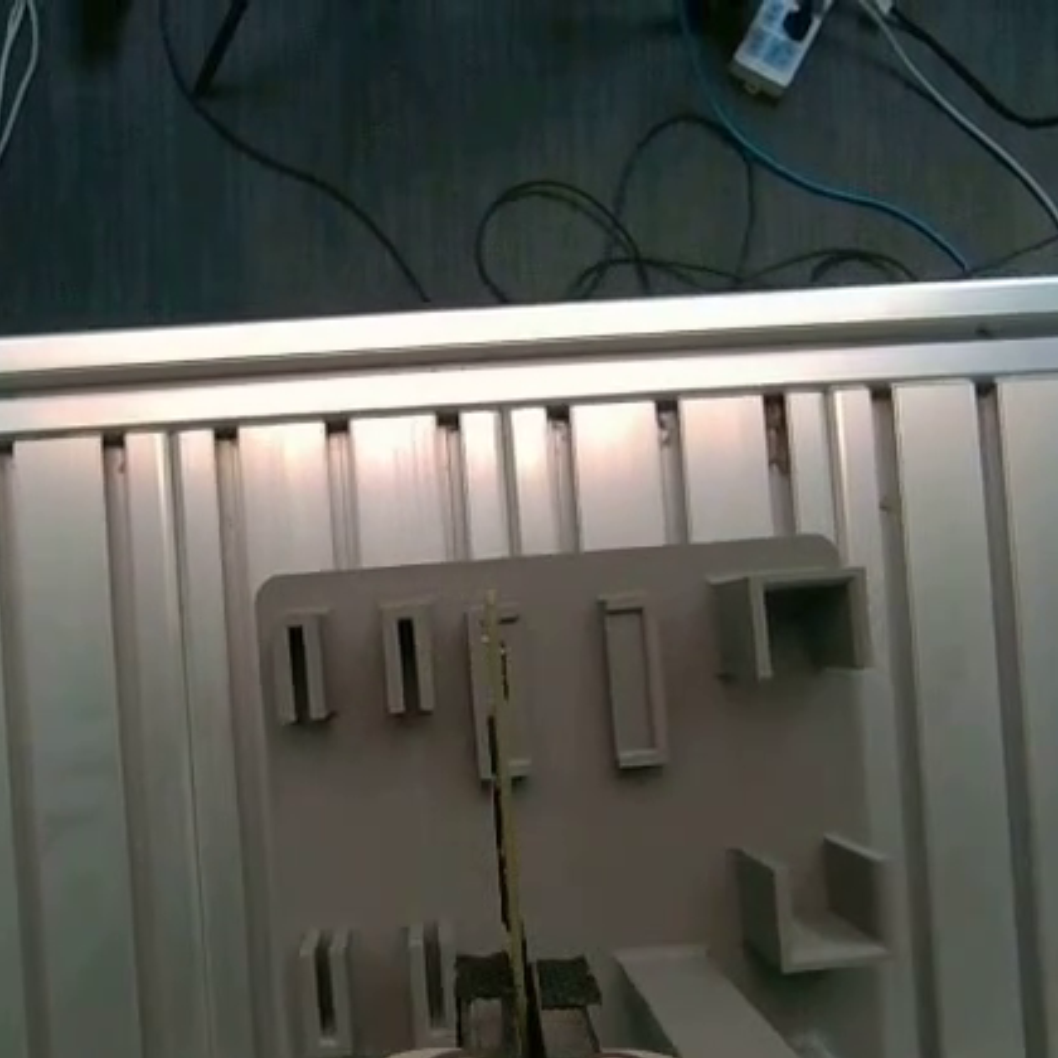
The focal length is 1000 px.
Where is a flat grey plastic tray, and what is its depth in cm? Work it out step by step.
Pixel: (663, 860)
Endpoints: (267, 817), (856, 789)
Apparent size = sqrt((856 - 267)^2 + (817 - 789)^2) = 590 px
Actual size: about 20.8 cm
Distance from the camera = focal length * actual size / apparent size = 1000 * 20.8 / 590 = 35.3 cm
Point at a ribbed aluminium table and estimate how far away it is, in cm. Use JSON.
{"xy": [36, 759], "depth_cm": 35.1}
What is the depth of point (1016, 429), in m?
0.367
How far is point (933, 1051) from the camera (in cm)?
36.1
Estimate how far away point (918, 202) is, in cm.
124.8
